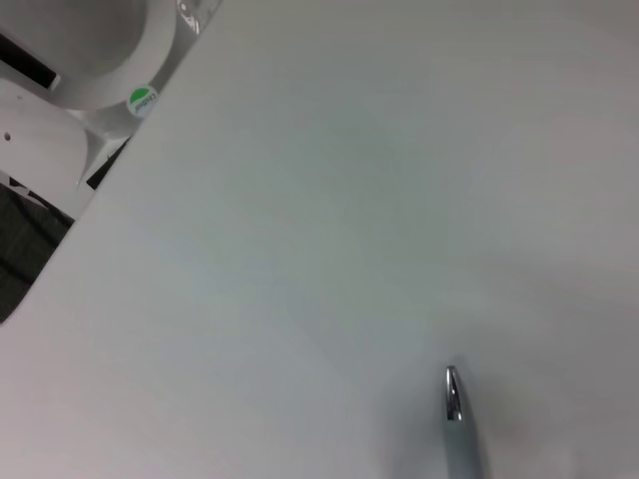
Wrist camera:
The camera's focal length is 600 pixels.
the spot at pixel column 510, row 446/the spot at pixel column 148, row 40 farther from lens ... the spot at pixel column 148, row 40
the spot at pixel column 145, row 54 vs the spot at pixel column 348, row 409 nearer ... the spot at pixel column 348, row 409
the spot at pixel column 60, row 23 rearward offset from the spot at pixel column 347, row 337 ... 36.1 centimeters
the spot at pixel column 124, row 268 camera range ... 20.9 centimeters
